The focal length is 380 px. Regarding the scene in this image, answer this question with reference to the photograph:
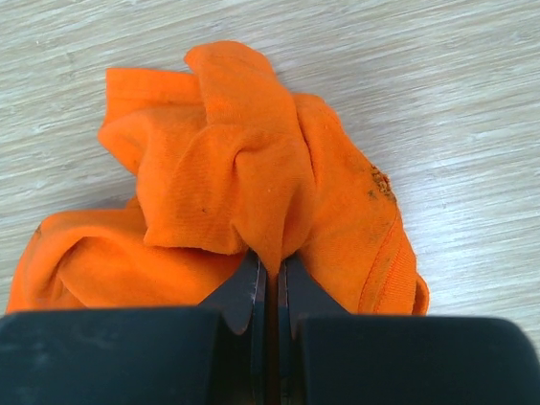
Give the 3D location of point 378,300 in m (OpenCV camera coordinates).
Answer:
(0.044, 0.039, 0.148)

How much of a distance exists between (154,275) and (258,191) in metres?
0.052

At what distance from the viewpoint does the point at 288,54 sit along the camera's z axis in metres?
0.226

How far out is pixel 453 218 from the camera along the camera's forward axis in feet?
0.718

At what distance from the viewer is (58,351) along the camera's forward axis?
32 millimetres

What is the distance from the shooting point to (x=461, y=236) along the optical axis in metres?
0.219

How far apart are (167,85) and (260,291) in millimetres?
172

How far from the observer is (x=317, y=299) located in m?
0.089

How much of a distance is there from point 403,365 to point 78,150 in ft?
0.861

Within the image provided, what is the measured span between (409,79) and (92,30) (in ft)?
0.653

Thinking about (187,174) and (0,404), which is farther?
(187,174)

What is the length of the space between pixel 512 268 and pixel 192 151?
19.6cm

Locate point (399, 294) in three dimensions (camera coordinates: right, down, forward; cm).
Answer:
(5.4, 3.9, 15.5)

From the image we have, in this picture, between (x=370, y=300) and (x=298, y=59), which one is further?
(x=298, y=59)

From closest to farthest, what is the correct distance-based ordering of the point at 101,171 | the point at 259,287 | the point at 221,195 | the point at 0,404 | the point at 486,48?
the point at 0,404
the point at 259,287
the point at 221,195
the point at 486,48
the point at 101,171

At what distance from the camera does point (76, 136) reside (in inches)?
9.79

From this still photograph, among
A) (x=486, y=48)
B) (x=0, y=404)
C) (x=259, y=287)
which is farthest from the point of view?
(x=486, y=48)

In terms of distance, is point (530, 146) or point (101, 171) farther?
point (101, 171)

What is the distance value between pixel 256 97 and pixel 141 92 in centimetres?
9.7

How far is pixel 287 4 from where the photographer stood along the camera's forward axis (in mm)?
224

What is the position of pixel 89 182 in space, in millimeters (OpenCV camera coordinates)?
(-119, -13, 250)

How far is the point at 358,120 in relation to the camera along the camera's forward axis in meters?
0.223

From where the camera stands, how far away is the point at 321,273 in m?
0.143
